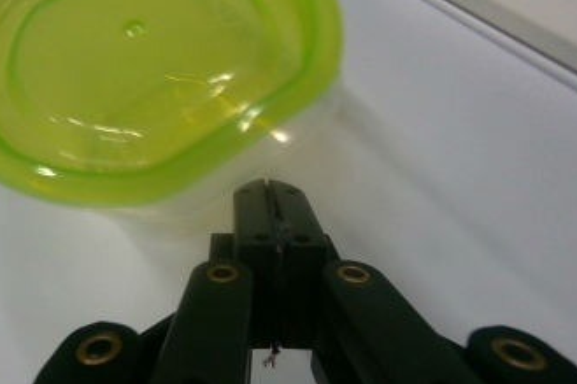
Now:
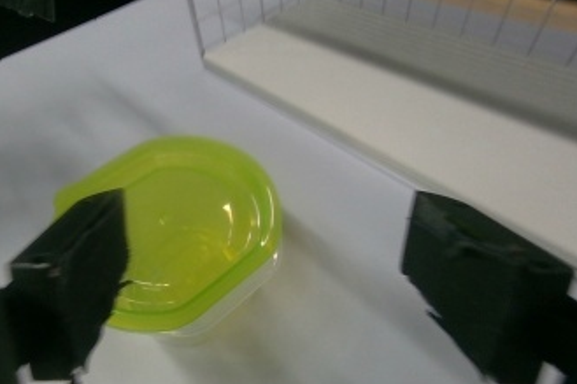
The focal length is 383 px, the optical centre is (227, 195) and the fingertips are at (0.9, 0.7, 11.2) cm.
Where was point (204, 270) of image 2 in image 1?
[192, 119]
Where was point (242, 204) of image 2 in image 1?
[272, 14]
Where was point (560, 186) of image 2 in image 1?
out of view
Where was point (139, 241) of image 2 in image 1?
[92, 60]
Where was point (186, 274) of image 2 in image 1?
[166, 122]
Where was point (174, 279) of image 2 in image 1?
[147, 128]
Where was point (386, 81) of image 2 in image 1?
out of view
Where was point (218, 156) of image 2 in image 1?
out of view
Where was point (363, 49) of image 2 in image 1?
out of view
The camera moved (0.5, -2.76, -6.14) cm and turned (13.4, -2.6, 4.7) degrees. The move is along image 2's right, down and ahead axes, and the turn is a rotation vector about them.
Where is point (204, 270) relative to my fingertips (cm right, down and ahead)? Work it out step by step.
Match in image 1: (192, 119)
Lens distortion: small
Without the rotation = (192, 119) rotated by (-13.4, 2.6, -4.7) degrees = (208, 212)
Parallax in y = 212 - 270 = -58 px
Pixels from centre = 212 - 195 = 17 px
Depth = (focal length * move down - pixels from centre * move ahead) / parallax = (383 * (-2.76) - 17 * (-6.14)) / (-58) = (-1057.08 - (-104.38)) / (-58) = -952.7 / (-58) = 16.4 cm
Right of the camera = (x - centre x) * depth / focal length = (204 - 227) * 16.4 / 383 = -1.0 cm
Down from the camera = (y - centre y) * depth / focal length = (270 - 195) * 16.4 / 383 = 3.2 cm
From the fingertips = (right, down, depth) - fingertips = (-1.0, 3.2, 16.4) - (0.9, 0.7, 11.2) = (-1.9, 2.5, 5.2) cm
Between the fingers? no
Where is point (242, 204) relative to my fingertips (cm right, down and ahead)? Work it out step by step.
Match in image 1: (272, 14)
Lens distortion: small
Without the rotation = (272, 14) rotated by (-13.4, 2.6, -4.7) degrees = (275, 110)
Parallax in y = 110 - 204 = -94 px
Pixels from centre = 110 - 195 = -85 px
Depth = (focal length * move down - pixels from centre * move ahead) / parallax = (383 * (-2.76) - (-85) * (-6.14)) / (-94) = (-1057.08 - 521.9) / (-94) = -1578.98 / (-94) = 16.8 cm
Right of the camera = (x - centre x) * depth / focal length = (242 - 227) * 16.8 / 383 = 0.7 cm
Down from the camera = (y - centre y) * depth / focal length = (204 - 195) * 16.8 / 383 = 0.4 cm
From the fingertips = (right, down, depth) - fingertips = (0.7, 0.4, 16.8) - (0.9, 0.7, 11.2) = (-0.2, -0.3, 5.6) cm
Between the fingers? no
